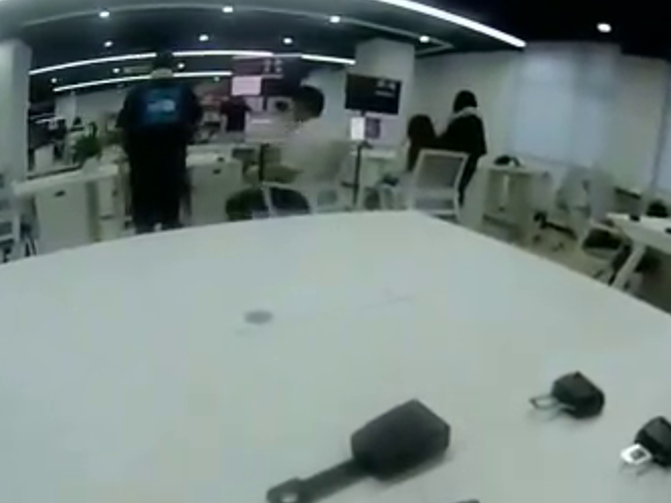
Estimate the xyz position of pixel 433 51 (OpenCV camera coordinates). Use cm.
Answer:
(139.4, -319.2, 608.1)

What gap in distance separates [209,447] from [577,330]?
52.7 cm

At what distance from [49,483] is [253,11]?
221.30 inches

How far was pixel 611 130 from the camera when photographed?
156.91 inches

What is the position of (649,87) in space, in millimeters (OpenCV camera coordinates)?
(3267, -1985, 3511)

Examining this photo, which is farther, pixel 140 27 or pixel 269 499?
pixel 140 27

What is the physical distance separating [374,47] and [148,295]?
617.7 cm

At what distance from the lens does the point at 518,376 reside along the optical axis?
433 mm

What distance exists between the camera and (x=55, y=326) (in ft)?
1.68

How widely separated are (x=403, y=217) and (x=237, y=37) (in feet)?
17.61

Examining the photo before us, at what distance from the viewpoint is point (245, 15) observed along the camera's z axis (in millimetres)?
4898

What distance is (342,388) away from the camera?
0.41 meters

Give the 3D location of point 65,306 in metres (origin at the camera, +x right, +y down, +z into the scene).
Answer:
(-0.429, 0.065, 0.576)

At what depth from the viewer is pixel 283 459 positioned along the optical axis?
31.2 centimetres

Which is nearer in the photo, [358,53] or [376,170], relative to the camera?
[376,170]

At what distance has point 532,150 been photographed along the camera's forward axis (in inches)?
193.25

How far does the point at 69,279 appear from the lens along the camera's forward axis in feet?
2.25

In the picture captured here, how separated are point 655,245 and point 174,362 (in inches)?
83.72

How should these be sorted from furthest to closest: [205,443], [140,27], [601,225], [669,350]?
[140,27] > [601,225] > [669,350] > [205,443]

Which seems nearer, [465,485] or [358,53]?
[465,485]

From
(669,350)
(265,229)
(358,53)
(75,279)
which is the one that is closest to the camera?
(669,350)

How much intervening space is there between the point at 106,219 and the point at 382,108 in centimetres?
293.2

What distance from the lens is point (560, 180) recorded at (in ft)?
14.77
